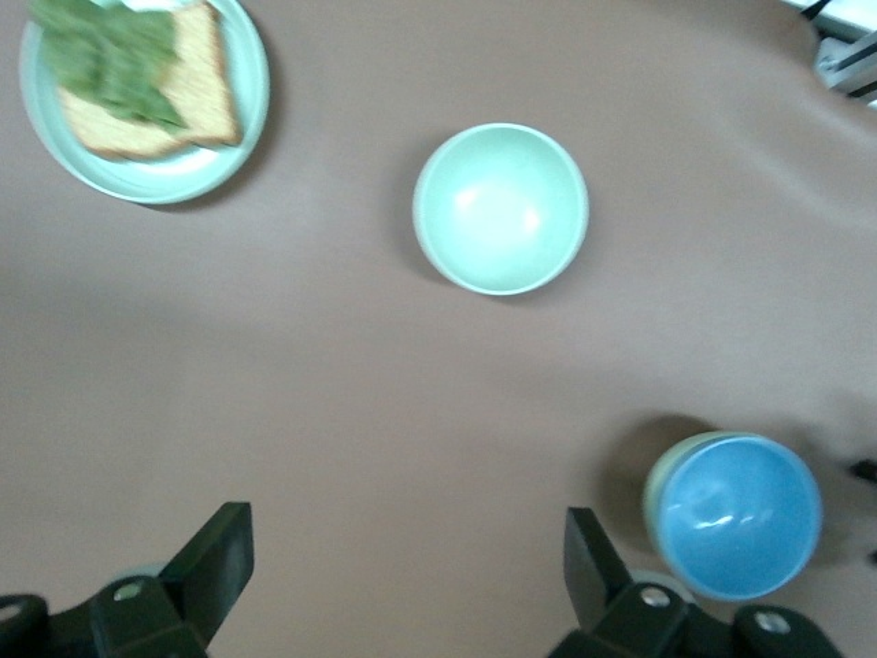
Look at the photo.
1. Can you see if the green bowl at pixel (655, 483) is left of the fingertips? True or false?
False
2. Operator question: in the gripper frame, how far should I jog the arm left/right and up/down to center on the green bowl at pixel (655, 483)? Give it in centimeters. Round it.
The gripper should go 19 centimeters to the right and 9 centimeters down.
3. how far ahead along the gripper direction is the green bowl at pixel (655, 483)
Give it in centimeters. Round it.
Roughly 28 centimeters ahead of the tips.
